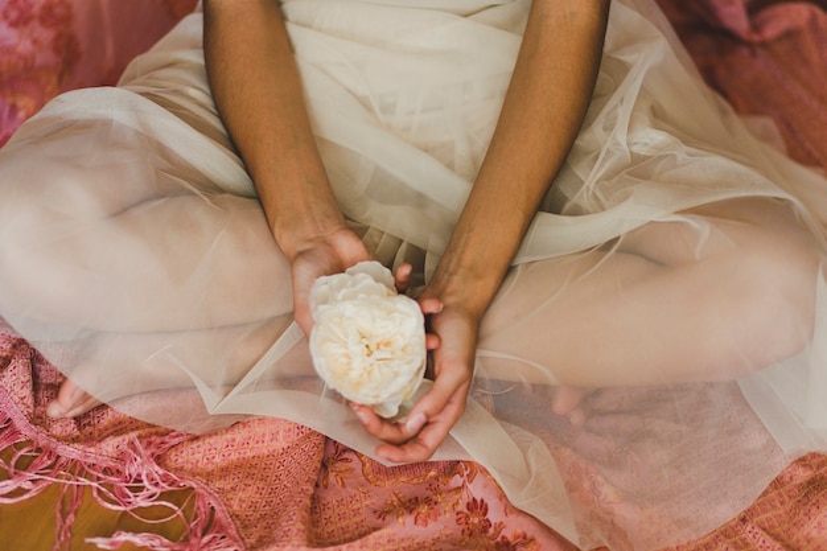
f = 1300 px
Q1. how far away is the white flower from the camera in this shot
Answer in a sentence.
A1. The camera is 94.7 centimetres from the white flower.

Q2. Does the white flower surpass 15 centimetres in width? Return a boolean.
A2. false

